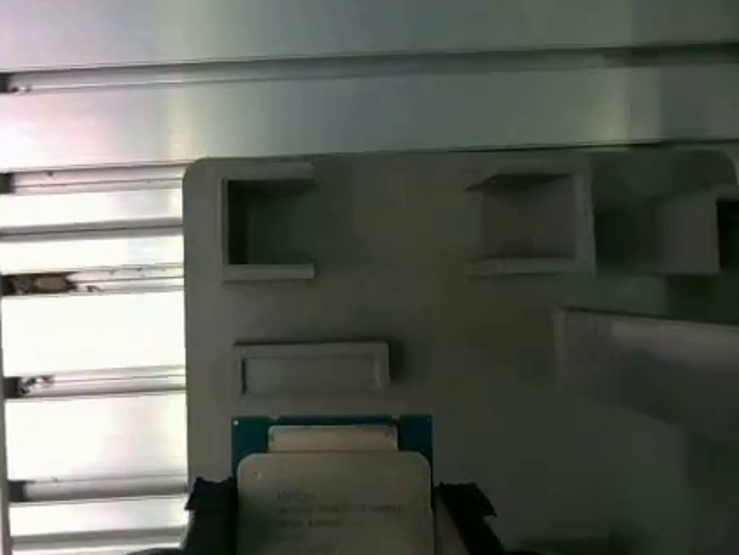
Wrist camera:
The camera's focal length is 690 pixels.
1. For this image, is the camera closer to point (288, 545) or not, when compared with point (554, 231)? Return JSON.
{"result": true}
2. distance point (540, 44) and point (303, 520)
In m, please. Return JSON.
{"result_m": 0.215}
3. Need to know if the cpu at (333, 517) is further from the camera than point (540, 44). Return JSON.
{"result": false}
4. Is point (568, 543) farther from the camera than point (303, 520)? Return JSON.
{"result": true}
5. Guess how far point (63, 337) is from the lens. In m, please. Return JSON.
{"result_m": 0.258}
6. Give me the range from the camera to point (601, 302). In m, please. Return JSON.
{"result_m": 0.280}
